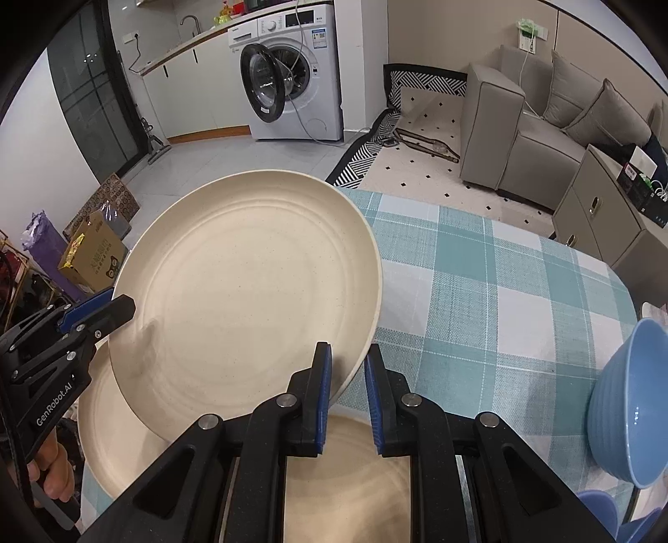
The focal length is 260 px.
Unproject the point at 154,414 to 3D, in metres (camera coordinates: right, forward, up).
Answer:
(-0.118, 0.110, -0.078)

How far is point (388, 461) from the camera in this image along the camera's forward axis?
0.153m

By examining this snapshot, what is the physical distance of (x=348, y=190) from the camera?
33.1 centimetres

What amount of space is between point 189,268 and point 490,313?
0.900ft

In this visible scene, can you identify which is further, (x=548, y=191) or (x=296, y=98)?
(x=296, y=98)

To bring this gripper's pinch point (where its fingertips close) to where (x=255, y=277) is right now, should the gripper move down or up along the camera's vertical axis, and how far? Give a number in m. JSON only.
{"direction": "up", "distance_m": 0.044}

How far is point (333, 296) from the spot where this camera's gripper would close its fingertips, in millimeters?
41

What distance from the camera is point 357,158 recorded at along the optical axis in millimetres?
1166

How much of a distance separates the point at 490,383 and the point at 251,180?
266 mm

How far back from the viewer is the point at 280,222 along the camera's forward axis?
0.180 m

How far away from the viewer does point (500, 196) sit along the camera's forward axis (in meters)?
0.995

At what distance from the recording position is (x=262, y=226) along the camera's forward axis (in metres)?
0.180

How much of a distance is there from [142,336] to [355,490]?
19.5cm

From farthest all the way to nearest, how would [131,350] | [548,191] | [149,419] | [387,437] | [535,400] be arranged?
1. [548,191]
2. [535,400]
3. [131,350]
4. [149,419]
5. [387,437]

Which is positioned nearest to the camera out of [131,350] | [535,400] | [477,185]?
[131,350]

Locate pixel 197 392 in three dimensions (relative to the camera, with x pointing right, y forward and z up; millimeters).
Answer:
(-92, 130, -64)

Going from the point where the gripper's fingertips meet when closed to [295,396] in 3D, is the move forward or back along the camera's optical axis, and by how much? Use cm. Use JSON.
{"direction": "back", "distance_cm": 5.2}

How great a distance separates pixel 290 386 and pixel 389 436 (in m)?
0.041

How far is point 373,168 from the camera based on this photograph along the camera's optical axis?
1121mm

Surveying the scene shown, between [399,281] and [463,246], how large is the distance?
0.095 metres

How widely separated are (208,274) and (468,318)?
230 millimetres

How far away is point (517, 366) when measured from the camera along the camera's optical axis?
195 millimetres

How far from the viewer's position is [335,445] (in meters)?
0.164

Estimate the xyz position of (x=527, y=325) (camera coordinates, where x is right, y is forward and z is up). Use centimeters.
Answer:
(18.8, 21.5, -3.8)

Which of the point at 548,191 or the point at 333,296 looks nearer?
the point at 333,296

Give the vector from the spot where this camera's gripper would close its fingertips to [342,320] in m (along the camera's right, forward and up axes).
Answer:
(-0.003, 0.015, 0.018)

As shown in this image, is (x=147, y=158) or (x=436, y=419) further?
(x=147, y=158)
